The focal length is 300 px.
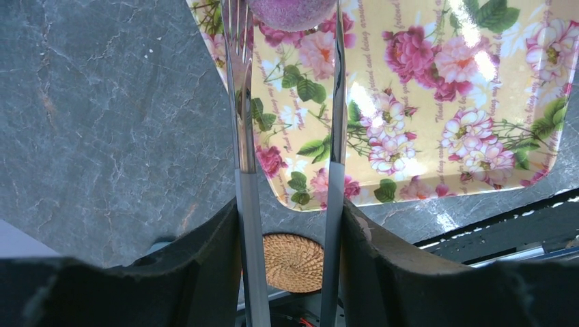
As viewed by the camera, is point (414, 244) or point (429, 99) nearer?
point (429, 99)

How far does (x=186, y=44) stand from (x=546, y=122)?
0.258 m

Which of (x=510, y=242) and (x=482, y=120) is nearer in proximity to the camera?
(x=482, y=120)

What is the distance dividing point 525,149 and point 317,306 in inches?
11.75

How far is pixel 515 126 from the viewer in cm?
20.8

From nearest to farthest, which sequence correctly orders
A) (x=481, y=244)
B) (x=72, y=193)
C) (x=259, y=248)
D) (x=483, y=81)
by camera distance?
(x=259, y=248), (x=483, y=81), (x=481, y=244), (x=72, y=193)

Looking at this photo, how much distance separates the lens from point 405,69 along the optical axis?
19.7 cm

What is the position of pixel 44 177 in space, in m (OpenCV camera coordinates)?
(-0.293, 0.015, 0.343)

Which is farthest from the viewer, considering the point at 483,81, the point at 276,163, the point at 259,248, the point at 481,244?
the point at 481,244

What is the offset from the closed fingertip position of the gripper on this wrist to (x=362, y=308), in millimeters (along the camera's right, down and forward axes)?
(22, 24, -62)

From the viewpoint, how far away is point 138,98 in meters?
0.255

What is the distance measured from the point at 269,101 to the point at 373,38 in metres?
0.088

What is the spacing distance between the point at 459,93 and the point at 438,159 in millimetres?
55

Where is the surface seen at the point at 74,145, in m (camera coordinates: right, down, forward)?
(-0.227, -0.020, 0.302)

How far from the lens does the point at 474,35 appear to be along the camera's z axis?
0.178 m

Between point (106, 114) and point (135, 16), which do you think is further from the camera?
point (106, 114)

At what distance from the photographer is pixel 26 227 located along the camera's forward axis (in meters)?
0.418

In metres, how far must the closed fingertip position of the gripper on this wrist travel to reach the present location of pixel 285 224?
0.173

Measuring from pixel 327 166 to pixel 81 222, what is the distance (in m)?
0.342

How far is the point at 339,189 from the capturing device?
11.8 cm

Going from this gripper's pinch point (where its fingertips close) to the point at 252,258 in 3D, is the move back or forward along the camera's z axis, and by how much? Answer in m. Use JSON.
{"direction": "back", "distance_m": 0.033}

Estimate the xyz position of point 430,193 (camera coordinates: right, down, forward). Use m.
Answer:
(0.111, 0.023, 0.240)

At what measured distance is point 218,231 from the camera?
3.82 inches

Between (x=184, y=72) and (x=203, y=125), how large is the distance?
0.154ft

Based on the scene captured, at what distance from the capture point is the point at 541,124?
19.9 centimetres

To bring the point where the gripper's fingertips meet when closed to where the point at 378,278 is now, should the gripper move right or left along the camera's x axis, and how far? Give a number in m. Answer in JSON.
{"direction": "right", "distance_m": 0.022}

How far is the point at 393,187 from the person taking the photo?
25.3 cm
